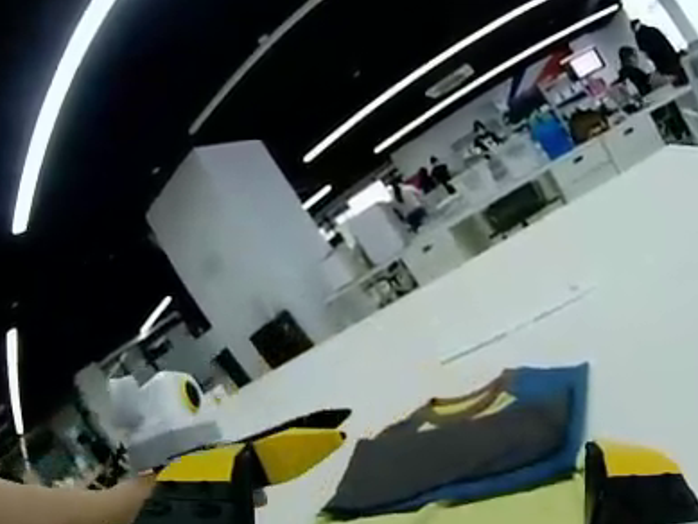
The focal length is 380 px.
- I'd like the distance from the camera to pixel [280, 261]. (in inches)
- Around 130in.
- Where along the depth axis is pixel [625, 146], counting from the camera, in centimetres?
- Around 181cm.
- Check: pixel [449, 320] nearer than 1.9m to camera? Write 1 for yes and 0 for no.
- 1
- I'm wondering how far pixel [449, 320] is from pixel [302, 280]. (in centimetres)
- Around 267cm.
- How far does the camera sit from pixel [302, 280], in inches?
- Around 133in.
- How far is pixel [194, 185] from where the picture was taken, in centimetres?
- Around 323cm.
